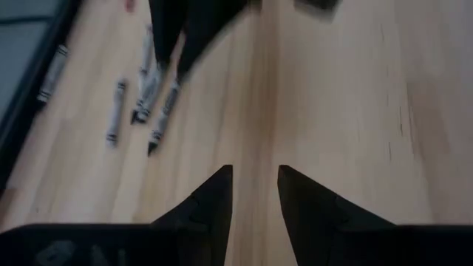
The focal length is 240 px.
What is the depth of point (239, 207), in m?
0.19
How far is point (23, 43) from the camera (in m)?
0.31
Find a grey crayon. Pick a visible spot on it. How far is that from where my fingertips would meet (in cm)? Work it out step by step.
Where the fingertips would meet: pixel (260, 177), depth ≈ 11.0 cm
Grey crayon: pixel (112, 132), depth ≈ 23.8 cm
Ahead = object depth - fingertip depth = 23.8 - 11.0 = 12.8 cm
Right of the fingertips ≈ -13.5 cm
Down from the fingertips ≈ -2.2 cm
Distance = √(ahead² + right² + down²) = √(12.8² + (-13.5)² + (-2.2)²) = 18.7 cm
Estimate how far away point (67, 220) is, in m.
0.22
